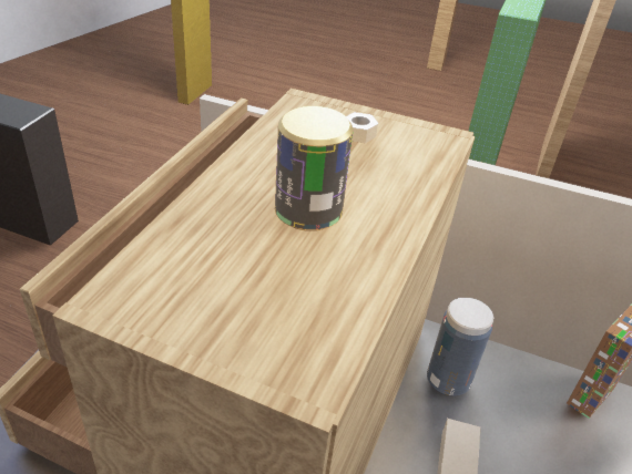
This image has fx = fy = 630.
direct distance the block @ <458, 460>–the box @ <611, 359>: 26 cm.
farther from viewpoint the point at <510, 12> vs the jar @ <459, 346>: The point at <510, 12>.
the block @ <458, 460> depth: 86 cm.
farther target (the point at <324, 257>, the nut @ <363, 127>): The nut @ <363, 127>.
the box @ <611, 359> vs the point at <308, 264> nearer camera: The point at <308, 264>.
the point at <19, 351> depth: 201 cm.
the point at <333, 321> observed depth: 57 cm.
